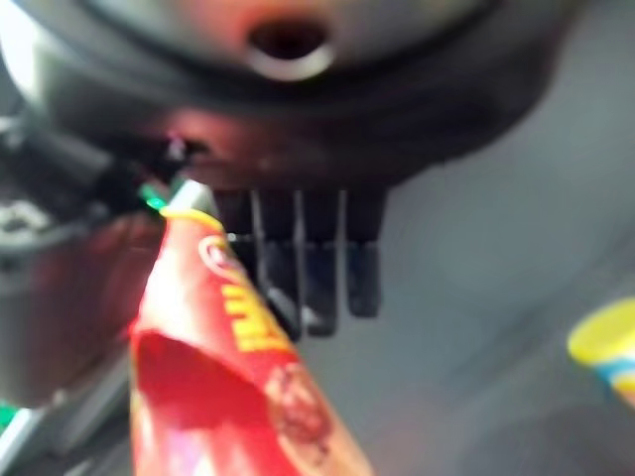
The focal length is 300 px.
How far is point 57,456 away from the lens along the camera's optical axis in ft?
0.860

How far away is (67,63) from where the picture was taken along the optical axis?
46 millimetres

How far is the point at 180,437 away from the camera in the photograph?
68 mm

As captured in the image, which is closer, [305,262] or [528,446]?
[305,262]

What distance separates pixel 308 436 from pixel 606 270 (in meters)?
0.394

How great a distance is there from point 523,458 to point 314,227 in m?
0.402

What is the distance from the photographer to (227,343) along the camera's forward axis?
7.8cm

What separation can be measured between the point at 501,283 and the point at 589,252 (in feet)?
0.299

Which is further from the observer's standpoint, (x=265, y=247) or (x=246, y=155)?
(x=265, y=247)

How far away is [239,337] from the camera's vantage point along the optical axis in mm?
80

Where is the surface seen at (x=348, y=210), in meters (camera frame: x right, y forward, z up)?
(0.012, 0.109, 0.014)

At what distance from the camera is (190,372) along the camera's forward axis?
0.246ft

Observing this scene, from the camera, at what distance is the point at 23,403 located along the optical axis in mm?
68

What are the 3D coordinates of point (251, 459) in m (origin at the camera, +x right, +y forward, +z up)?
(-0.013, 0.062, -0.044)

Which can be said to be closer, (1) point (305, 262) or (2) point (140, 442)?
(2) point (140, 442)

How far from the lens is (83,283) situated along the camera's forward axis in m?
0.059

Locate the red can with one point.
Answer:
(228,368)

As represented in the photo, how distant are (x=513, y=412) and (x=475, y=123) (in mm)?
401
